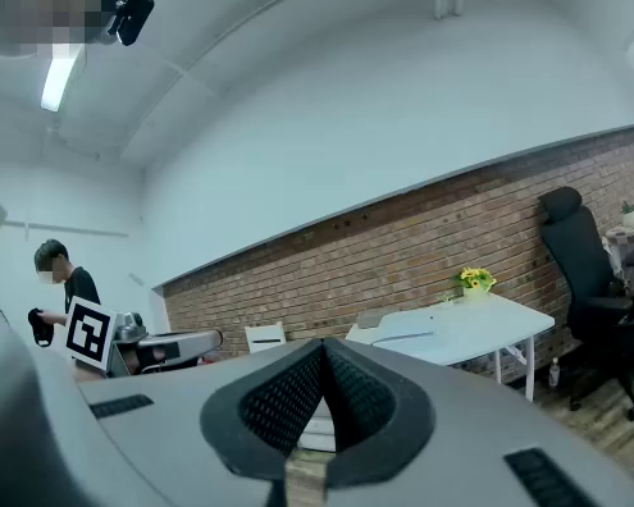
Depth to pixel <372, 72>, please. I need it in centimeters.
96 cm.

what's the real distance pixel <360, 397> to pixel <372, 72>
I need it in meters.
1.58 m.

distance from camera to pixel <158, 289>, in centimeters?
200 cm.

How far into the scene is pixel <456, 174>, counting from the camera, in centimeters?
84 cm.

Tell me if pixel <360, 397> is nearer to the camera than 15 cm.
Yes.

